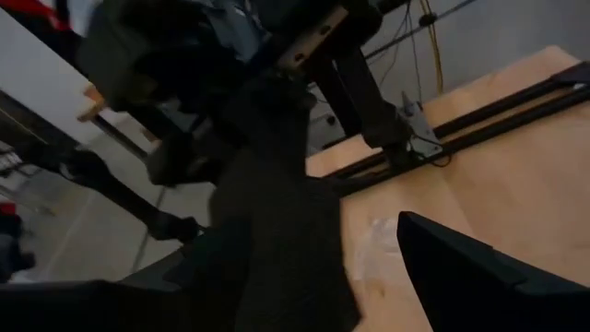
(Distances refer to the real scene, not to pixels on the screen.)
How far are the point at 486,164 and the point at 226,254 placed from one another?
0.631 metres

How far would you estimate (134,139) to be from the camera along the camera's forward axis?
3117 millimetres

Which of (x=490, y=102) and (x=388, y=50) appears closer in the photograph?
(x=490, y=102)

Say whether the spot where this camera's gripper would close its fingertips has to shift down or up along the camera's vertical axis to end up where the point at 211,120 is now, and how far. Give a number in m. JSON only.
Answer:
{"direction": "up", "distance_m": 0.047}

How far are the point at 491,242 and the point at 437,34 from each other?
7.485ft

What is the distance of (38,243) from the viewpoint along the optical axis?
4077 millimetres

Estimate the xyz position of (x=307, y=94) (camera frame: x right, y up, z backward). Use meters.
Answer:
(0.006, 0.045, -0.184)

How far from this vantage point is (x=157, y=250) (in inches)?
95.17

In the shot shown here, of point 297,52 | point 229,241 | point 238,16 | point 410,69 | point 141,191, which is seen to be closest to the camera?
point 229,241

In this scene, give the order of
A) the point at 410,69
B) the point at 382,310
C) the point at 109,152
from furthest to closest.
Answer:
the point at 109,152 > the point at 410,69 > the point at 382,310

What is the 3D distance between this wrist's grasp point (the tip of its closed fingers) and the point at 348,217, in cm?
58.3

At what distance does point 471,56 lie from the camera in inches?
76.70

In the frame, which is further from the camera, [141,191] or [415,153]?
[141,191]

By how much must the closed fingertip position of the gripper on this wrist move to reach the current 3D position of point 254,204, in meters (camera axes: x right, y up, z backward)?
(-0.034, -0.002, -0.053)

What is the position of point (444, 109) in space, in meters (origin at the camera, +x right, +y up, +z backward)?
(0.351, 0.138, -0.708)

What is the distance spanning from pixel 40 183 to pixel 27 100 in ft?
6.328

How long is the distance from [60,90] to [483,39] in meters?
4.702

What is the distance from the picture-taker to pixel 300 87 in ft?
0.589

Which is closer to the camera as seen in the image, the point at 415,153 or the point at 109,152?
the point at 415,153

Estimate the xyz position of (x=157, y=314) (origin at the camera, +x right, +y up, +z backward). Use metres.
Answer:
(-0.022, -0.023, -0.046)

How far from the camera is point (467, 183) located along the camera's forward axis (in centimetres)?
57.2

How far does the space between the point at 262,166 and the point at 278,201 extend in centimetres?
2.4

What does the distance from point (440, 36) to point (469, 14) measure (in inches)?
10.61

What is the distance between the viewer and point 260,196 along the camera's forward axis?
16.3 centimetres

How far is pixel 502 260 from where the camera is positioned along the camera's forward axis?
0.067 metres

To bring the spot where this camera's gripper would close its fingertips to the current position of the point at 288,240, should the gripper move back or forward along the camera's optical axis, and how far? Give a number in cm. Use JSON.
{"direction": "forward", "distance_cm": 3.1}

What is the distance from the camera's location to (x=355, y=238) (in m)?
0.633
